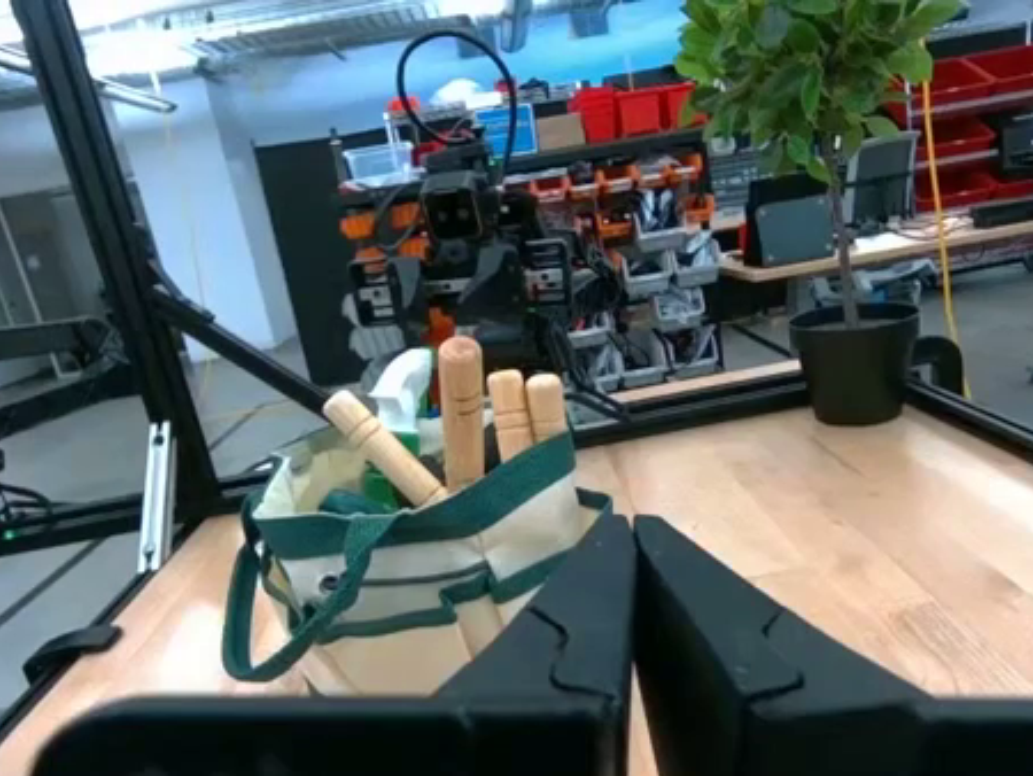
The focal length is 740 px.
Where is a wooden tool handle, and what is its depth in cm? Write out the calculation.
Pixel: (545, 389)
Opposite edges: (543, 374), (549, 436)
Apparent size = sqrt((549 - 543)**2 + (436 - 374)**2) = 62 px
Real size ~ 2.8 cm
Distance = focal length * real size / apparent size = 740 * 2.8 / 62 = 33.4 cm
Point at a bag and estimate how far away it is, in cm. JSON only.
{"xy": [398, 586], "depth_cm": 31.7}
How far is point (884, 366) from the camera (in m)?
0.677
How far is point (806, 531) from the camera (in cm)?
52.6
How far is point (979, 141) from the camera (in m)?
4.528
